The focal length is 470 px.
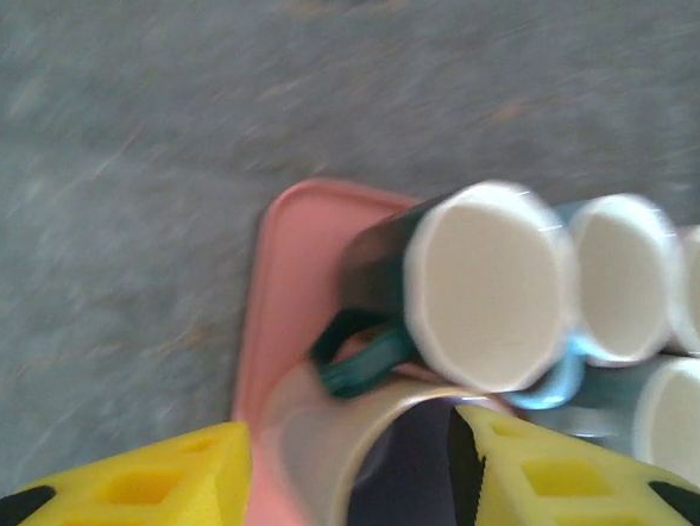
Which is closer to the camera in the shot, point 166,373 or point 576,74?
point 166,373

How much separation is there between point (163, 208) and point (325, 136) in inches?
4.18

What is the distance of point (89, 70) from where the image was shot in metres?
0.238

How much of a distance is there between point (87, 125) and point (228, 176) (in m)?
0.075

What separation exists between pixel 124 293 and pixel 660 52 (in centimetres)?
48.9

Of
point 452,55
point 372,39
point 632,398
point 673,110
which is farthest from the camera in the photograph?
point 673,110

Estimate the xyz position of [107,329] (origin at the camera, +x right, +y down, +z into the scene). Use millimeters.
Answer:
(-123, 34, 235)

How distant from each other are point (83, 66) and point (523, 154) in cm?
29.4

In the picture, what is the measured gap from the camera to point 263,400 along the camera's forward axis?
0.850 feet

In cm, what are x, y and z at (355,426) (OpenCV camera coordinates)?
(0.2, 5.8, 16.7)

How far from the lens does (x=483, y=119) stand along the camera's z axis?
33.9 centimetres

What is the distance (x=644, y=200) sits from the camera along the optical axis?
40.5 centimetres

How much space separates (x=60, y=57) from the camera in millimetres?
233

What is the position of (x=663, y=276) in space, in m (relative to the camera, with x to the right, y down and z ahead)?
(0.168, 0.007, 0.251)

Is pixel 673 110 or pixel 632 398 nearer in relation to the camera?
pixel 632 398

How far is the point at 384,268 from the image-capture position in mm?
199

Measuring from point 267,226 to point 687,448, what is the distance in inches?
10.50

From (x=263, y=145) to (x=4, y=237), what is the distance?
13.9cm

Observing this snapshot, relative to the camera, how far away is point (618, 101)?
1.312 feet

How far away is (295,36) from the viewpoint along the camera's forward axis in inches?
11.21

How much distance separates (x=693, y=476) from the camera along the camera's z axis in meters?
0.252

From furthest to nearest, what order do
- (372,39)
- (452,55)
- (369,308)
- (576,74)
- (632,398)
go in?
(576,74), (452,55), (372,39), (632,398), (369,308)

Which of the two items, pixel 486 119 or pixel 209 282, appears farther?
pixel 486 119
